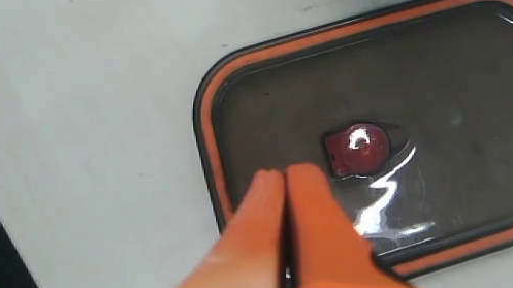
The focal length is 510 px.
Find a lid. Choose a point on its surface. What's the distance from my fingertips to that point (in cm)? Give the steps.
Where the fingertips would meet: pixel (291, 212), depth ≈ 12.0 cm
Lid: pixel (472, 82), depth ≈ 31.7 cm
Forward = object depth - fingertip depth = 31.7 - 12.0 = 19.7 cm
Right of the fingertips ≈ 11.5 cm
Down from the fingertips ≈ -2.6 cm
Distance = √(forward² + right² + down²) = √(19.7² + 11.5² + (-2.6)²) = 23.0 cm
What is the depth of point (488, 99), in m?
0.316
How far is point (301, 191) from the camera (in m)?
0.102
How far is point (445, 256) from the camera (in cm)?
29.7
